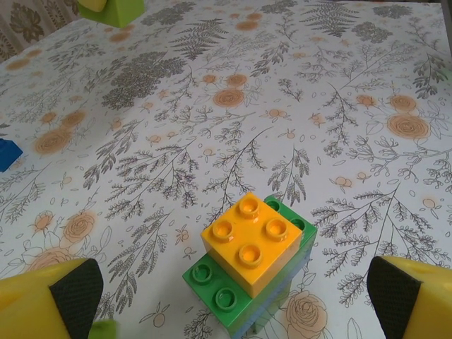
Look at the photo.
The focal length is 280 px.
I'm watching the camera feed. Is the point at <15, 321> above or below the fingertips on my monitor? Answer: below
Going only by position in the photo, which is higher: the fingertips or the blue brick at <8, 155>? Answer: the blue brick at <8, 155>
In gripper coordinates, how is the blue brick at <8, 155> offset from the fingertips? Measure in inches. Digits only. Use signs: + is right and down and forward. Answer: -9.8, 1.8, 8.3
